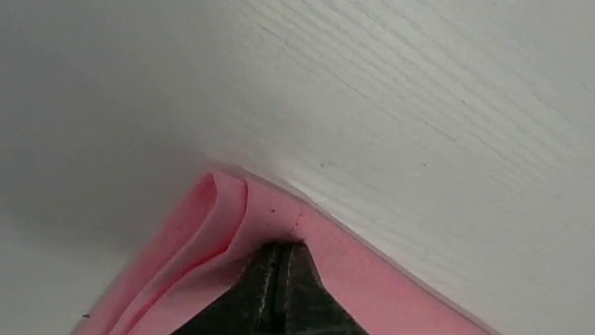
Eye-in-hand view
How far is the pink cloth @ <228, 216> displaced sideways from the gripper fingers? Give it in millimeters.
left: 14

